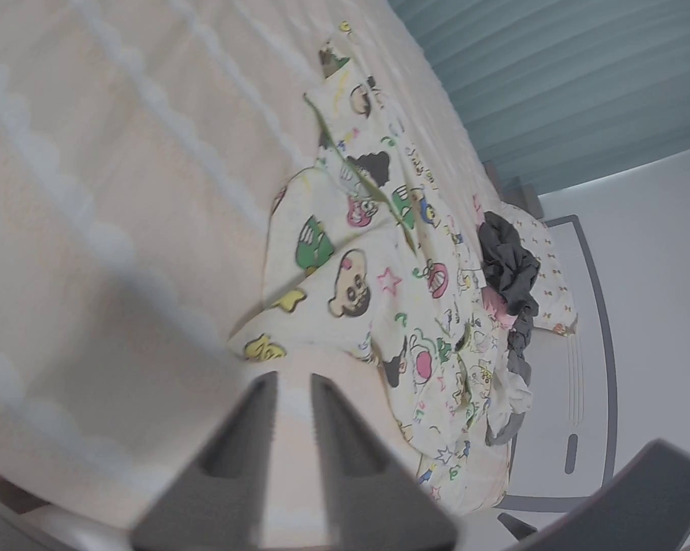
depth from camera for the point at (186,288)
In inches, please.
4.6 in

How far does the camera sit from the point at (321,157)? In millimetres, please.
211 mm

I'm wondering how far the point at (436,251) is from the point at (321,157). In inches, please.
8.0 in

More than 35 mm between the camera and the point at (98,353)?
yes

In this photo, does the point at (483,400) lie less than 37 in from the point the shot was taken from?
yes

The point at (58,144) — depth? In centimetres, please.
6.5 cm

